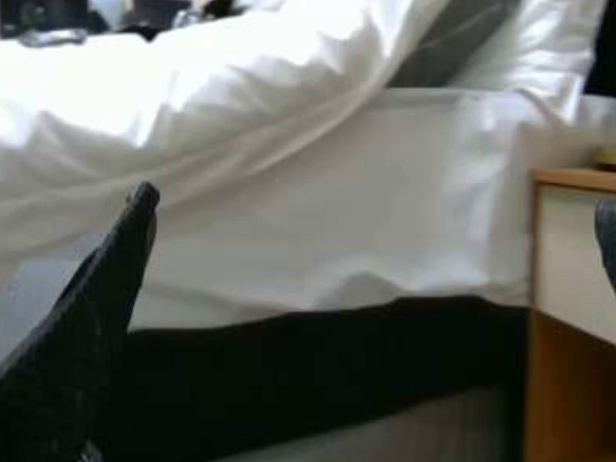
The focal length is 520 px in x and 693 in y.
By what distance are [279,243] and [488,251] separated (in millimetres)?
299

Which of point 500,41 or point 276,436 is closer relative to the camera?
point 276,436

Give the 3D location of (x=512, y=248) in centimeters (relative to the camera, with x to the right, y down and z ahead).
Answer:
(28.9, 2.0, 70.7)

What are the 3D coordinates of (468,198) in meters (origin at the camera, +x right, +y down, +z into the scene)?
(0.216, -0.032, 0.681)

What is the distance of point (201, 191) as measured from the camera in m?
0.533

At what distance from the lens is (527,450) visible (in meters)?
0.768

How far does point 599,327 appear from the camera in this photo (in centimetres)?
62.7

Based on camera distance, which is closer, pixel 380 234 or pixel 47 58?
pixel 47 58

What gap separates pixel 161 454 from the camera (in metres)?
0.587

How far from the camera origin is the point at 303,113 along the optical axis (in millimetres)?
566

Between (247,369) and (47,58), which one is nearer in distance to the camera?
(47,58)

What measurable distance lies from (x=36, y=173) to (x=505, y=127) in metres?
0.564

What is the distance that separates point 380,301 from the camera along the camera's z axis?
2.084 feet

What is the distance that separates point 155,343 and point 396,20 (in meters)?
0.403

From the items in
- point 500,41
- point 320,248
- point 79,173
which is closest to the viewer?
point 79,173

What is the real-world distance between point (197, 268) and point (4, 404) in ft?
1.558

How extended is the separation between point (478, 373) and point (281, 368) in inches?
12.44

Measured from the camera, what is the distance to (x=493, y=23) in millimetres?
805

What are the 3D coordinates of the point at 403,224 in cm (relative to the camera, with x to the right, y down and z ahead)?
(12.1, -0.5, 64.8)

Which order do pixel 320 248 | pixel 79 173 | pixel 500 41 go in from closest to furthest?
pixel 79 173 → pixel 320 248 → pixel 500 41

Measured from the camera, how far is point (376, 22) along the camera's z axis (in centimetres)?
61.9

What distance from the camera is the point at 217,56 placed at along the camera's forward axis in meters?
0.534

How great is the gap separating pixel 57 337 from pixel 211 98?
44.9 centimetres
